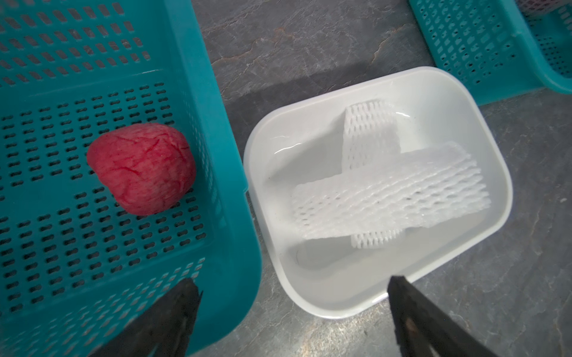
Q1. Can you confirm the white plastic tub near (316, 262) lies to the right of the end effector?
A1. Yep.

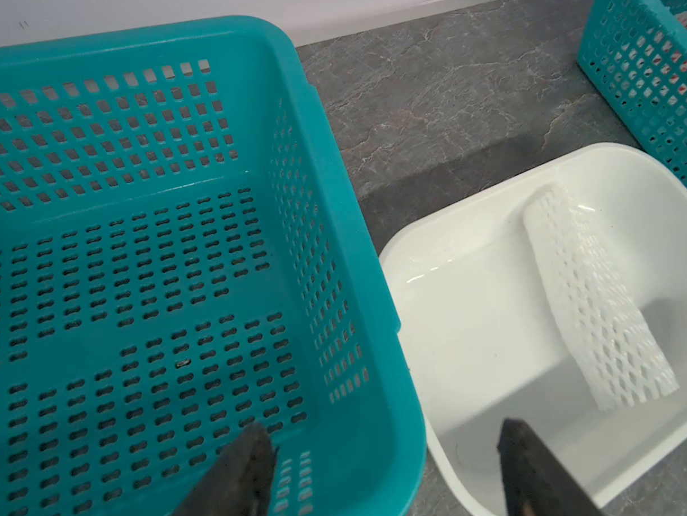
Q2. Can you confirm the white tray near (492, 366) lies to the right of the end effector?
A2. Yep.

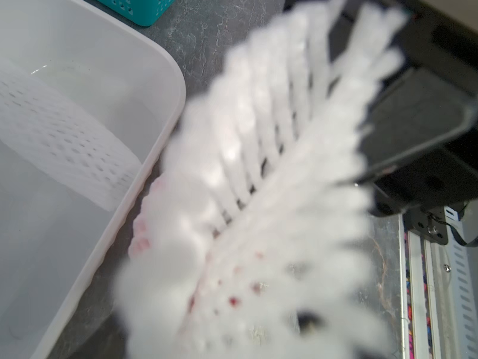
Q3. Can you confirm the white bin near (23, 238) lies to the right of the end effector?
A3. Nope.

